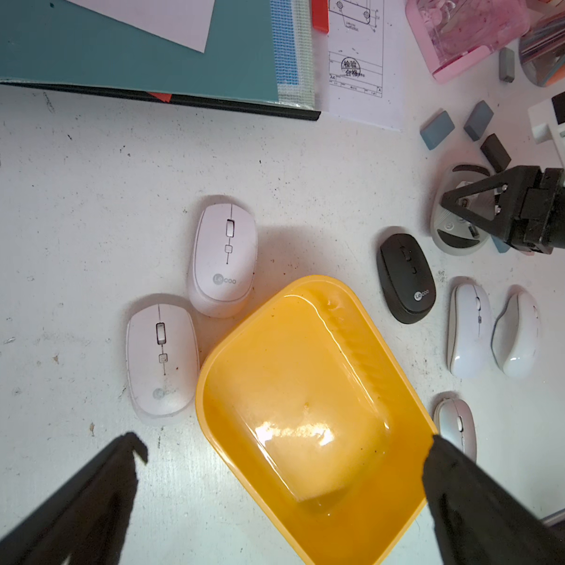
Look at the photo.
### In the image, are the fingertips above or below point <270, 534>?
above

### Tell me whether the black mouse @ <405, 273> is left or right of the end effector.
right

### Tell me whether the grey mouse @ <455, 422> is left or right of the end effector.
right

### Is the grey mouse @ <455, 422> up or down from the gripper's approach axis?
down

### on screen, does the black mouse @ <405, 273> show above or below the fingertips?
above

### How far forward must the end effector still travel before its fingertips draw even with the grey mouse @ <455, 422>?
0.21 metres

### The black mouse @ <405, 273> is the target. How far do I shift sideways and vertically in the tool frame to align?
0.14 metres right; 0.07 metres down

